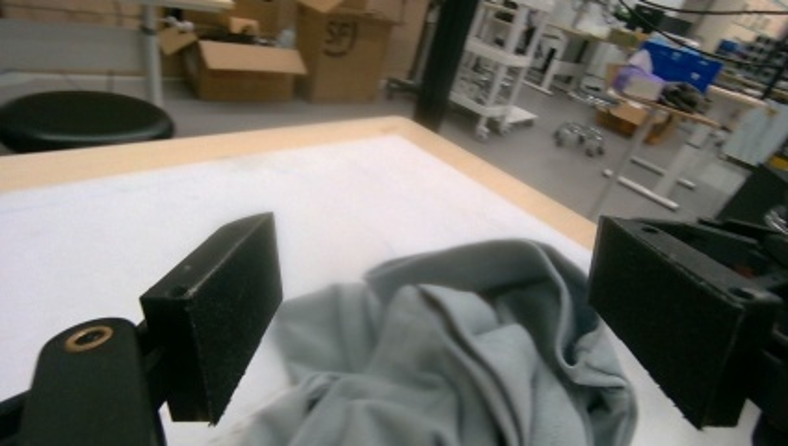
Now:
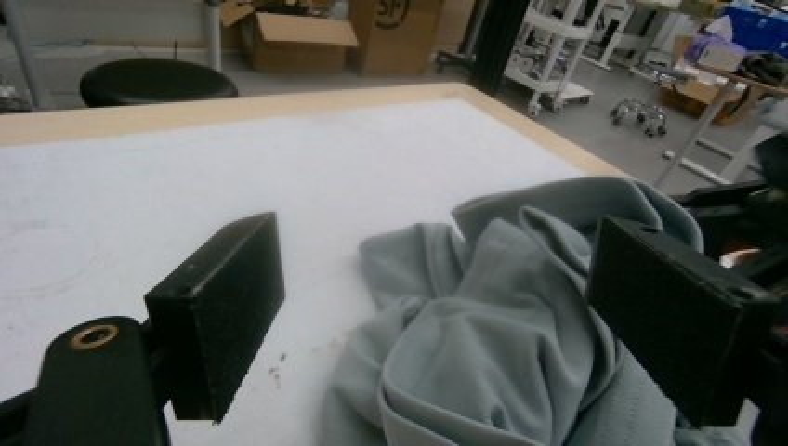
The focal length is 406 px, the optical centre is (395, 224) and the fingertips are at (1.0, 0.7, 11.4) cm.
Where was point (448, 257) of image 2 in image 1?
[363, 323]
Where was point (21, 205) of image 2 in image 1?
out of view
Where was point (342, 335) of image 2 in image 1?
[248, 418]
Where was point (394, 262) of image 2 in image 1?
[310, 329]
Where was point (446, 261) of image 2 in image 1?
[361, 327]
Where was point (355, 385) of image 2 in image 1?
out of view
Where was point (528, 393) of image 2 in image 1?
out of view
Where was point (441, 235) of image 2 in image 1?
[357, 298]
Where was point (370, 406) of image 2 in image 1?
out of view
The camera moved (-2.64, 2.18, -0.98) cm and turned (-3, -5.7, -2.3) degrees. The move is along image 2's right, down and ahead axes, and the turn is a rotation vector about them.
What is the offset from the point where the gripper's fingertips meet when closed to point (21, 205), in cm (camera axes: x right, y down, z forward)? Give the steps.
Match in image 1: out of view, so can't triangulate
Estimated depth: about 23.5 cm
Right of the camera: about -21.9 cm
Down from the camera: about -1.1 cm
From the fingertips = (right, down, depth) - fingertips = (-21.9, -1.1, 23.5) - (1.0, 0.7, 11.4) = (-22.9, -1.8, 12.1) cm
Between the fingers? no
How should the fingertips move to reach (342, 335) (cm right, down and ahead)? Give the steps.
Match in image 1: (248, 418)
Lens distortion: small
Without the rotation = (248, 418) rotated by (3, 5.7, 2.3) degrees = (288, 382)
Shift in x = 288 - 342 = -54 px
Pixels from centre = 288 - 395 = -107 px
Depth = (focal length * move right - pixels from centre * move ahead) / shift = (406 * (-2.64) - (-107) * (-0.98)) / (-54) = (-1071.84 - 104.86) / (-54) = -1176.7 / (-54) = 21.8 cm
Right of the camera = (x - centre x) * depth / focal length = (342 - 395) * 21.8 / 406 = -2.8 cm
Down from the camera = (y - centre y) * depth / focal length = (335 - 224) * 21.8 / 406 = 6.0 cm
From the fingertips = (right, down, depth) - fingertips = (-2.8, 6.0, 21.8) - (1.0, 0.7, 11.4) = (-3.8, 5.3, 10.4) cm
Between the fingers? no
